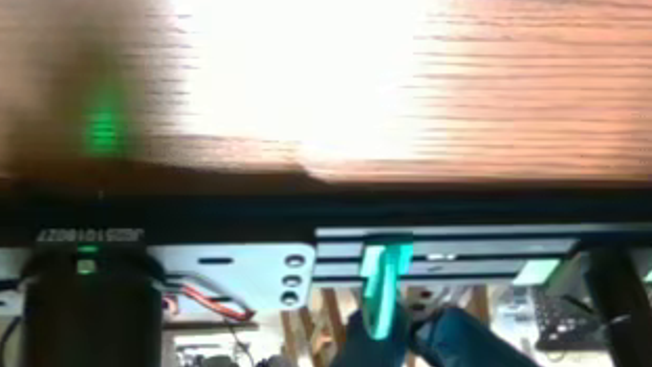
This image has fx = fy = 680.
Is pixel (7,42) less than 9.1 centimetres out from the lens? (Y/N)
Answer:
N.
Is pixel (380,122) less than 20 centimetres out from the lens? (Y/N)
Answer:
N.
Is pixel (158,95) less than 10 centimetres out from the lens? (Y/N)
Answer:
N.
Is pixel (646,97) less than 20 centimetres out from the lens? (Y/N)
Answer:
N.
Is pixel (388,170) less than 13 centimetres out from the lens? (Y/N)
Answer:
N.
